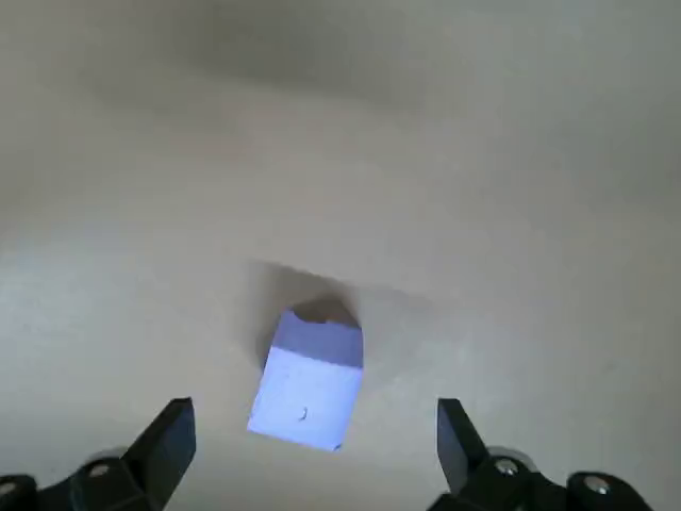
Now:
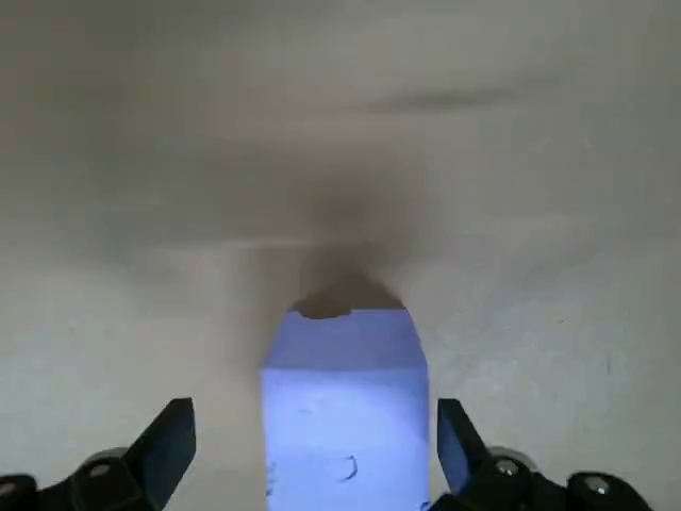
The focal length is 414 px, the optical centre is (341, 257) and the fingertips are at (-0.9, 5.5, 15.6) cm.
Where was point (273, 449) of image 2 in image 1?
[261, 392]
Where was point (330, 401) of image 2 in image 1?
[302, 378]
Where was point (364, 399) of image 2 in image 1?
[322, 378]
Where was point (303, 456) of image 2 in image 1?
[279, 400]
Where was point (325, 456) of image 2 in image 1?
[291, 403]
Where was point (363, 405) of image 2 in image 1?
[319, 384]
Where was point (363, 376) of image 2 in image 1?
[325, 364]
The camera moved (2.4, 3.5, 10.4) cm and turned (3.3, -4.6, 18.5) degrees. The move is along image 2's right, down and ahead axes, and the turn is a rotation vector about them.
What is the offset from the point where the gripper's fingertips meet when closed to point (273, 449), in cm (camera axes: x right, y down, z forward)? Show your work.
In image 1: (261, 392)
Lens distortion: small
With the camera's turn undone = (261, 392) rotated by (-3.3, 4.6, -18.5) degrees = (344, 431)
Parallax in x = 344 − 273 = 71 px
Pixels from centre = 344 − 341 = 3 px
Depth = (focal length × move right − pixels from centre × move ahead) / parallax = (414 × 2.4 − 3 × 10.4) / 71 = (993.6 − 31.2) / 71 = 962.4 / 71 = 13.6 cm
Right of the camera = (x − centre x) × depth / focal length = (273 − 341) × 13.6 / 414 = -2.2 cm
Down from the camera = (y − centre y) × depth / focal length = (449 − 257) × 13.6 / 414 = 6.3 cm
Offset = (right, down, depth) − fingertips = (-2.2, 6.3, 13.6) − (-0.9, 5.5, 15.6) = (-1.3, 0.8, -2.0) cm
Would the fingertips close on that exact spot? yes
